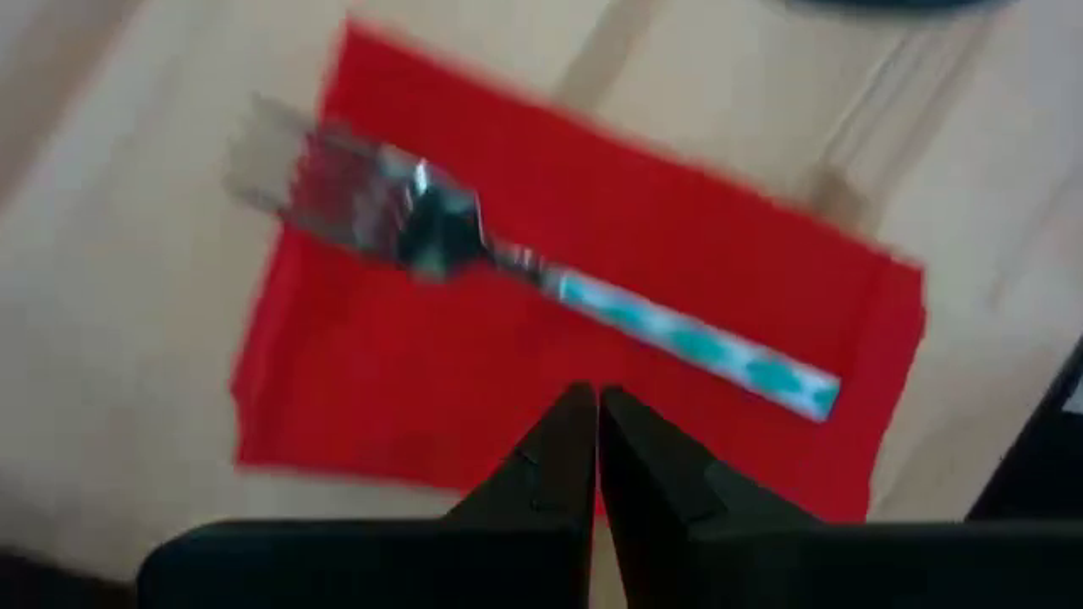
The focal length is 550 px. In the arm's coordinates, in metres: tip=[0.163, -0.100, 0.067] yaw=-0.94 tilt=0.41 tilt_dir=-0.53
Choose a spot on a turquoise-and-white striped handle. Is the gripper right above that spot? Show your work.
Turquoise-and-white striped handle: pixel (747, 362)
Going straight down, the gripper lands at: (496, 332)
Gap right in the image ≈ 0.097 m
Gap up in the image ≈ -0.019 m
Image right, in the arm's axes = (cos(yaw), sin(yaw)) = (cos(-0.94), sin(-0.94)) = (0.590, -0.808)
Image up, in the arm's axes = (-sin(yaw), cos(yaw)) = (0.808, 0.590)
Move = gap right * image right + gap up * image up = 0.097 * (0.590, -0.808) + (-0.019) * (0.808, 0.590) = (0.042, -0.090) m
New position = tip + move = (0.163, -0.100) + (0.042, -0.090) = (0.205, -0.190) m
Length of the move = sqrt(0.042^2 + (-0.090)^2) = 0.099 m
Lined up (within 0.02 m)? 0.099 >= 0.02, so no
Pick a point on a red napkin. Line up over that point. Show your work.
Red napkin: pixel (403, 371)
Going straight down, the gripper lands at: (496, 332)
Gap right in the image ≈ -0.030 m
Gap up in the image ≈ -0.010 m
Image right, in the arm's axes = (cos(yaw), sin(yaw)) = (cos(-0.94), sin(-0.94)) = (0.590, -0.808)
Image up, in the arm's axes = (-sin(yaw), cos(yaw)) = (0.808, 0.590)
Move = gap right * image right + gap up * image up = -0.030 * (0.590, -0.808) + (-0.010) * (0.808, 0.590) = (-0.026, 0.018) m
New position = tip + move = (0.163, -0.100) + (-0.026, 0.018) = (0.137, -0.082) m
Length of the move = sqrt((-0.026)^2 + 0.018^2) = 0.032 m
Lined up before moving (within 0.02 m)? 0.032 >= 0.02, so no
